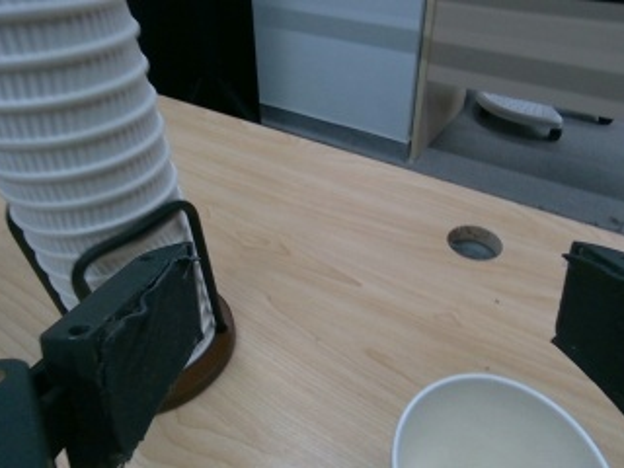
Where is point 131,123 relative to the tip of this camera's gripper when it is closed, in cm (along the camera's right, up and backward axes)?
(-9.3, 5.3, -7.4)

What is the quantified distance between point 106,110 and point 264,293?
0.198 metres

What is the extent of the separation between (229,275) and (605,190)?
1.583 metres

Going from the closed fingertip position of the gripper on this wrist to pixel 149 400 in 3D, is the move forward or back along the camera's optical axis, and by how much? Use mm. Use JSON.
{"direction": "back", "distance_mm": 41}

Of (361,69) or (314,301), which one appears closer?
(314,301)

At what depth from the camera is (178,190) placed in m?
0.229

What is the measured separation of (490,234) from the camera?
38.7 cm

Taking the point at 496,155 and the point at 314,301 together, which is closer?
the point at 314,301

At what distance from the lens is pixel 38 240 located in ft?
0.657

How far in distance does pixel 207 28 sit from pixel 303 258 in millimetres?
1285

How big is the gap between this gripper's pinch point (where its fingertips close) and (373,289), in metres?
0.234

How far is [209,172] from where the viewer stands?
493 mm

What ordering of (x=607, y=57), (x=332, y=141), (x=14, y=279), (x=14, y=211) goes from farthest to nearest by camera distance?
1. (x=332, y=141)
2. (x=607, y=57)
3. (x=14, y=279)
4. (x=14, y=211)

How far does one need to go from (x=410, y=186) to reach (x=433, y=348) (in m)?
0.210

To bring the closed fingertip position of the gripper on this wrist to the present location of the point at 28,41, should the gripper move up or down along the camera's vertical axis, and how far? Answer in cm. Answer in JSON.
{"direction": "up", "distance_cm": 7.3}

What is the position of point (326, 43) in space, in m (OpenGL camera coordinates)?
(0.058, 0.716, -1.590)

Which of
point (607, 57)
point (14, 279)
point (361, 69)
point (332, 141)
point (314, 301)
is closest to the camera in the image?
point (314, 301)

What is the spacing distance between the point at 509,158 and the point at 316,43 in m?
0.883

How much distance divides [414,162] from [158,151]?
5.066ft

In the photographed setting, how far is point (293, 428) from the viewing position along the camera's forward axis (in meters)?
0.256

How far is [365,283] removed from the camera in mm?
346

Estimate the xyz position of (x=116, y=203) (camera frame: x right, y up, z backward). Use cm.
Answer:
(-8.7, 1.4, -19.6)

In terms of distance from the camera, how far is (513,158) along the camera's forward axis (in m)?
1.647

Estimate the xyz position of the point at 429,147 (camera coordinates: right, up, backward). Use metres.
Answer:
(0.498, 0.364, -1.750)

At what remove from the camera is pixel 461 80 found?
1428 mm

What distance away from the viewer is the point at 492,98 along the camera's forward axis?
1.848m

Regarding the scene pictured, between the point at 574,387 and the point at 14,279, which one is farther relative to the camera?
the point at 14,279
